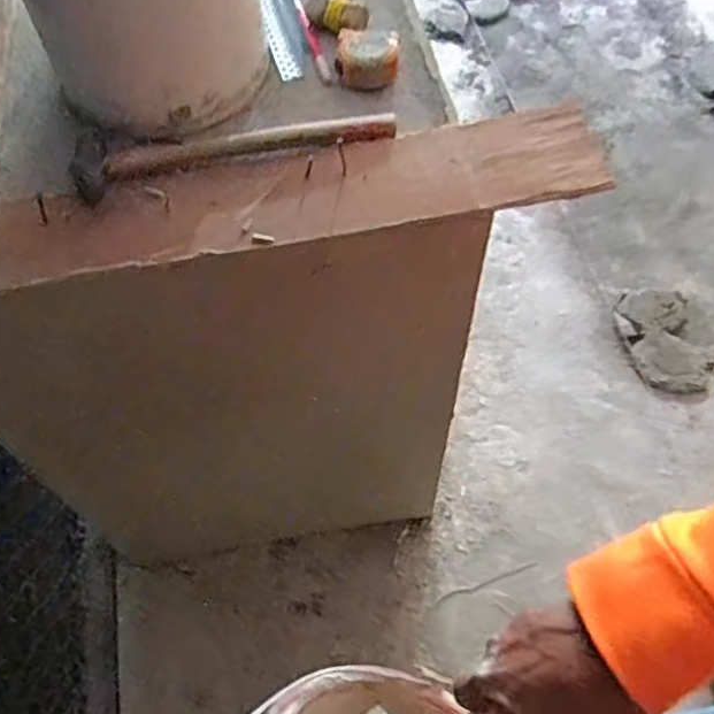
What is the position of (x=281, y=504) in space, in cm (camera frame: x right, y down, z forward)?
(-13.7, 26.3, 130.3)

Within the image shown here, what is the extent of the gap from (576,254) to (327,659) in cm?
97.5

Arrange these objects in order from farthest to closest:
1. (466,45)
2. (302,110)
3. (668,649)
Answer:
(466,45) > (302,110) > (668,649)

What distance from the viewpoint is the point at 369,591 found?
128.0 cm

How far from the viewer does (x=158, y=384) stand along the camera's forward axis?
122.2cm

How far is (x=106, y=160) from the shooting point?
653mm

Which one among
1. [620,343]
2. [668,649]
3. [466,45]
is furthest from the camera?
[466,45]

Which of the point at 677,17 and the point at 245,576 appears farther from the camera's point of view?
the point at 677,17

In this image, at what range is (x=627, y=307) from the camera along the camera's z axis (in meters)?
1.543

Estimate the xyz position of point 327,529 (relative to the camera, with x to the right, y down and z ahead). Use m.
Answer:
(-0.055, 0.311, 1.316)

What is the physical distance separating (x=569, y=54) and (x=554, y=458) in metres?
1.146

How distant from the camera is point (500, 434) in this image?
140.6cm

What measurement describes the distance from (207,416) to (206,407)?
0.017 m

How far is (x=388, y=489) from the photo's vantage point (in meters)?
1.286

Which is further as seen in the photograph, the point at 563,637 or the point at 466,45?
the point at 466,45

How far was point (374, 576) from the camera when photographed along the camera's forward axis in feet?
4.230

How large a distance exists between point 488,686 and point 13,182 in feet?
1.892

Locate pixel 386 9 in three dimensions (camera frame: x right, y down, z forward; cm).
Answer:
(3.2, -37.2, 77.0)

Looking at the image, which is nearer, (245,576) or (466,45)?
(245,576)

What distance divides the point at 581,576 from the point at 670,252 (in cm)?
137.3

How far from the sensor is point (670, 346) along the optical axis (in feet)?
4.900

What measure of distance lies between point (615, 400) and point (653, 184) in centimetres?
54.6

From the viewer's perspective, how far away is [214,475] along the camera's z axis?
1.277m
